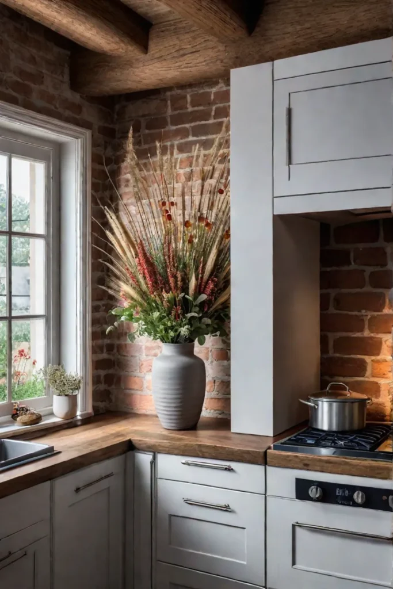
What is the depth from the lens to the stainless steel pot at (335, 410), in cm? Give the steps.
Opposite edges: (299, 401), (371, 401)
True span across the view ≈ 32.7 cm
Apparent span = 371 - 299 = 72 px
Focal length ≈ 620 px
Distance from the camera = focal length × true span / apparent span = 620 × 32.7 / 72 = 281.6 cm
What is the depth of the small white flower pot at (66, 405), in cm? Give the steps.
Opposite edges: (65, 395), (65, 420)
True span across the view ≈ 13.1 cm
Apparent span = 420 - 395 = 25 px
Distance from the camera = focal length × true span / apparent span = 620 × 13.1 / 25 = 324.9 cm
